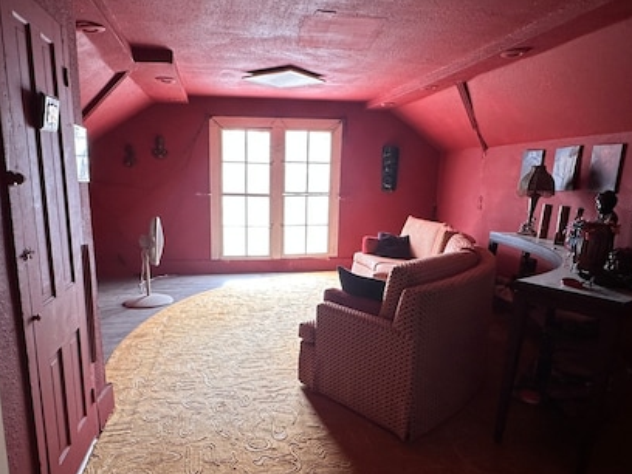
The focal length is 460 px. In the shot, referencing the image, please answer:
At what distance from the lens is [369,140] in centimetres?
679

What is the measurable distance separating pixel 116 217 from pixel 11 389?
4.97 m

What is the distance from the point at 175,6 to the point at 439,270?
2.22m

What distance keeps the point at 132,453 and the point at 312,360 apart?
1.22 m

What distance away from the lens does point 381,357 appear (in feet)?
8.27

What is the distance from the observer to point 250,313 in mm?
4693

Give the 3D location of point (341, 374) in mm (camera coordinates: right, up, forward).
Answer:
(158, -869, 2793)

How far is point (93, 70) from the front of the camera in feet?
13.1

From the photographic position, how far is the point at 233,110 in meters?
6.35

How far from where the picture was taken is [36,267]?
175 centimetres

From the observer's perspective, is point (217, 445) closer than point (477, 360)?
Yes

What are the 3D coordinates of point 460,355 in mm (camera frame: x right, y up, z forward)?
(870, -724, 2714)

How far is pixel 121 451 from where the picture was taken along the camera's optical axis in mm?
2290

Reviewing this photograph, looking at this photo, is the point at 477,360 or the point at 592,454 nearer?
the point at 592,454

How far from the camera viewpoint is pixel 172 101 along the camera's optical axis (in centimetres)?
602

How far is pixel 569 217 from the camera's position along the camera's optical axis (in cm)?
437

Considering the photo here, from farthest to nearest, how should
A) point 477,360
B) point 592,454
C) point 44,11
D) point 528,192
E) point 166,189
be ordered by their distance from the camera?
point 166,189
point 528,192
point 477,360
point 592,454
point 44,11

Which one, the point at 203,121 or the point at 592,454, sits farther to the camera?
the point at 203,121

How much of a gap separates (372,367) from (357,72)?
3.07m

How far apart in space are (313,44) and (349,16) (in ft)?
2.25

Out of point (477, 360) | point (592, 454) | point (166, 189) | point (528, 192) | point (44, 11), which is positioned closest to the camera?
point (44, 11)

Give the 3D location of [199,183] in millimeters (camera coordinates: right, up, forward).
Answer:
(-1626, 711, 6359)

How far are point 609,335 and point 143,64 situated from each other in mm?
3881
